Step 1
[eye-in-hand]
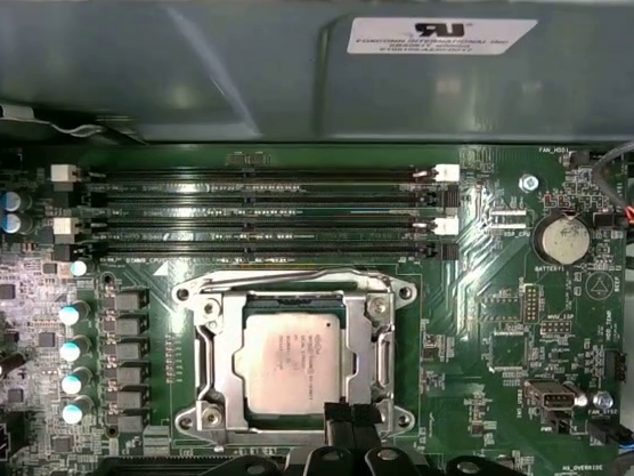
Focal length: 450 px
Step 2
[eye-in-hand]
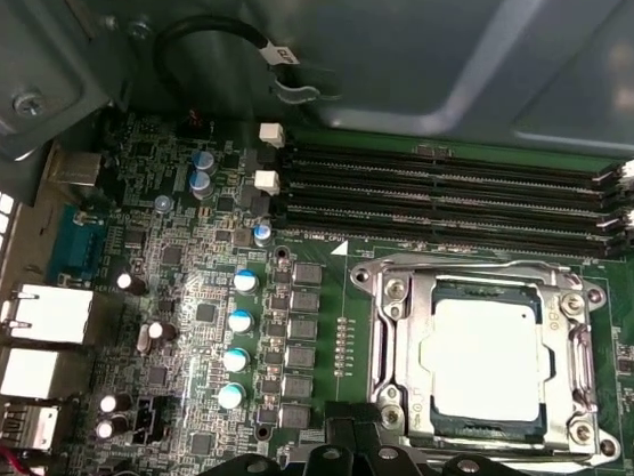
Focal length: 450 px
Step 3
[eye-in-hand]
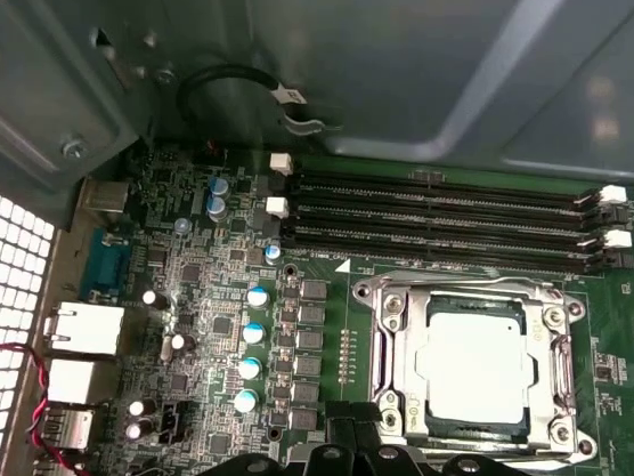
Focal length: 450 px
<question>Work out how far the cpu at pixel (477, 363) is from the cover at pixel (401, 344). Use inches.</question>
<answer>About 1.2 inches.</answer>
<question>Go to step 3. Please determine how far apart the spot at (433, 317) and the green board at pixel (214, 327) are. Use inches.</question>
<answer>3.6 inches or so.</answer>
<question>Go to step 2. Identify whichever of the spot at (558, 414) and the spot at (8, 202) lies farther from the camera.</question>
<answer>That would be the spot at (558, 414).</answer>
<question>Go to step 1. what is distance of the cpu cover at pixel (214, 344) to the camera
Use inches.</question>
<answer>The cpu cover at pixel (214, 344) sits about 7.4 inches away.</answer>
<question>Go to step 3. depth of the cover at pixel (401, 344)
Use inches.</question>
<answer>The cover at pixel (401, 344) sits about 7.3 inches away.</answer>
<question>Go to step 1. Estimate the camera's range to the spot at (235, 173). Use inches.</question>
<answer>I'd estimate 7.4 inches.</answer>
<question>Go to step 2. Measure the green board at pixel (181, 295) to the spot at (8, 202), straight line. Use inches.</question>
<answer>That's roughly 2.6 inches.</answer>
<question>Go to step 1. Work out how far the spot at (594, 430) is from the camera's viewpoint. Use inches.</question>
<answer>About 7.6 inches.</answer>
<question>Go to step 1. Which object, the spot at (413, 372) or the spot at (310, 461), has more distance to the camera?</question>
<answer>The spot at (413, 372) is further.</answer>
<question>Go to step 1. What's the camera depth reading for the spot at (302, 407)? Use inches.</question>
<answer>Roughly 7.4 inches from the viewpoint.</answer>
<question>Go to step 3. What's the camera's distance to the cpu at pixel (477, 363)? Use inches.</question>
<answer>About 7.2 inches from the camera.</answer>
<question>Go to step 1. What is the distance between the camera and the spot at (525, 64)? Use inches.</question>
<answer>Roughly 3.6 inches.</answer>
